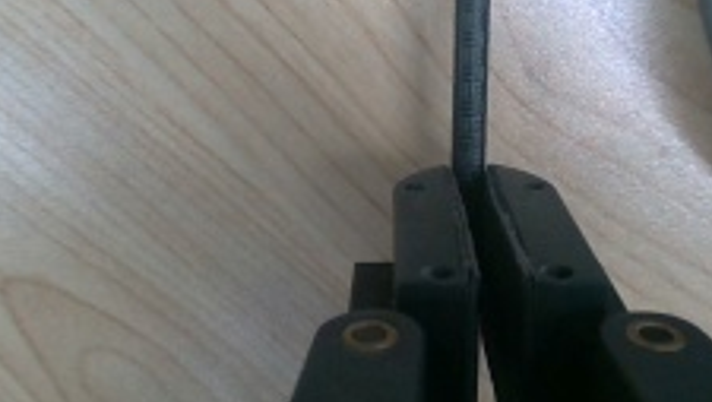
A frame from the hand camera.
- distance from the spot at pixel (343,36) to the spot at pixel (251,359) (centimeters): 6.2
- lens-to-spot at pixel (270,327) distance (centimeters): 13.0
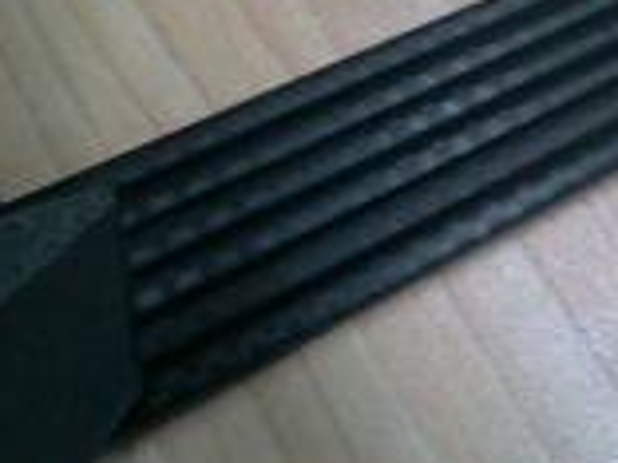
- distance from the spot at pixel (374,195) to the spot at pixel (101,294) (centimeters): 3.9
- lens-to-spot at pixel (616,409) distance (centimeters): 9.8
